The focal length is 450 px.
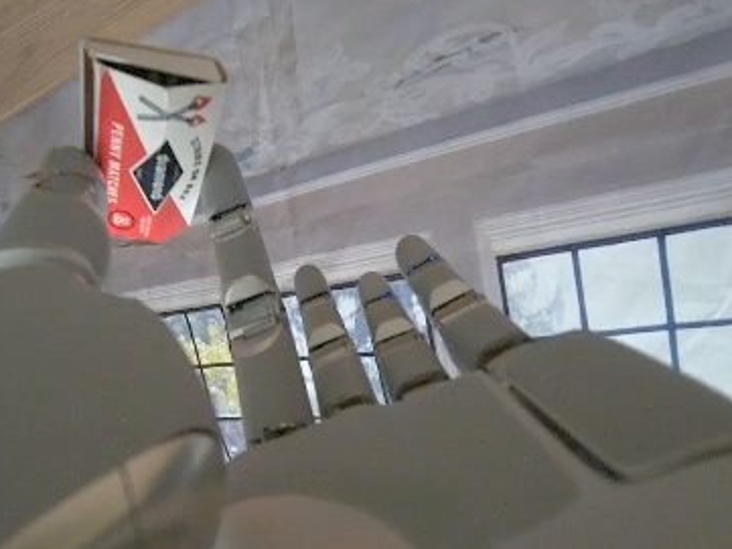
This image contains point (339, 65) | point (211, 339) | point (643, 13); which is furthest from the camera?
point (211, 339)

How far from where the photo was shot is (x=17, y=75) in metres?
0.465

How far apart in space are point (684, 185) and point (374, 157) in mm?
229

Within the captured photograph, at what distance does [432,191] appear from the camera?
0.417 meters

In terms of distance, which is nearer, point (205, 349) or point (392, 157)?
point (392, 157)

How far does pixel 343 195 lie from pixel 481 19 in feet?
0.558

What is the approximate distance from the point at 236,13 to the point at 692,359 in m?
0.486

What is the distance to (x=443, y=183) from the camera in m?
0.414

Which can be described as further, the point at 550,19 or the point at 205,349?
the point at 205,349

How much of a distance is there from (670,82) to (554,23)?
89 millimetres

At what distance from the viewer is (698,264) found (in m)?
0.378

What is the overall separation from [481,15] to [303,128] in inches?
6.74

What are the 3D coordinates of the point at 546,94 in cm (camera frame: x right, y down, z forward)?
(13.5, -12.8, 39.0)

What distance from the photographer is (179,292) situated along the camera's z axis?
0.518 meters

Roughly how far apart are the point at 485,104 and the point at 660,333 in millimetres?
212

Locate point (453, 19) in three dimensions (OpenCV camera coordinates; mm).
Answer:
(67, -193, 401)

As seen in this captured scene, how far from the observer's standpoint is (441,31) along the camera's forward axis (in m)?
0.404

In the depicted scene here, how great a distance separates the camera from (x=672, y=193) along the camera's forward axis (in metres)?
0.377

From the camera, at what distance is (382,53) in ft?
1.368

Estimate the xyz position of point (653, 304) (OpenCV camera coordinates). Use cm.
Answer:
(21.3, 2.3, 38.8)

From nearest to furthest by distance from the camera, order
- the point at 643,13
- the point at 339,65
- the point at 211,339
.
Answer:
the point at 643,13 → the point at 339,65 → the point at 211,339

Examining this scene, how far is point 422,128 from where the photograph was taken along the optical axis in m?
0.414
